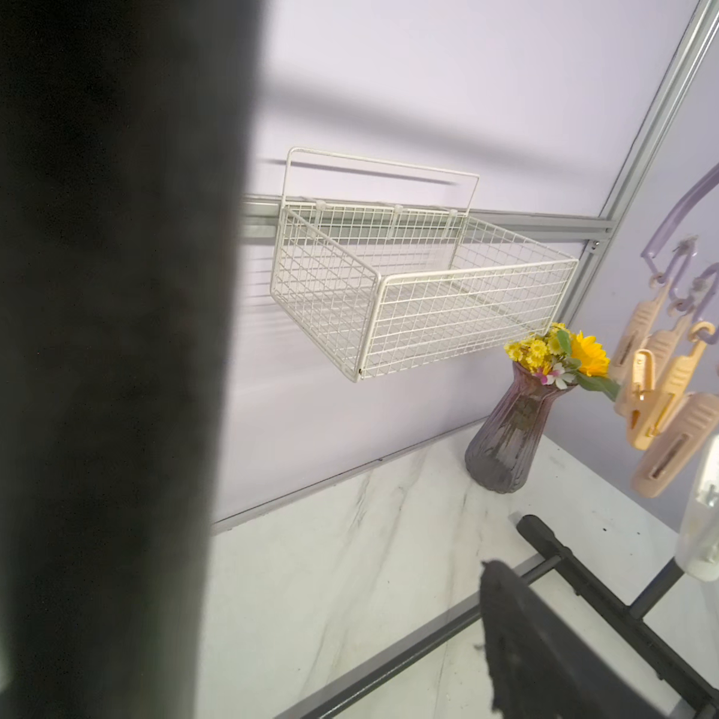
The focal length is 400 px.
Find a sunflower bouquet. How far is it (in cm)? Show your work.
Location: (562, 358)
Edge pixels: (557, 386), (571, 334)
Apparent span = sqrt((571 - 557)**2 + (386 - 334)**2) = 54 px
Real span ~ 7.0 cm
Depth = focal length * real span / apparent span = 400 * 7.0 / 54 = 51.9 cm
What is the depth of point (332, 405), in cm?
58.3
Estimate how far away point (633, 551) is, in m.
0.63
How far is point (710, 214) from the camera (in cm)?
64.2
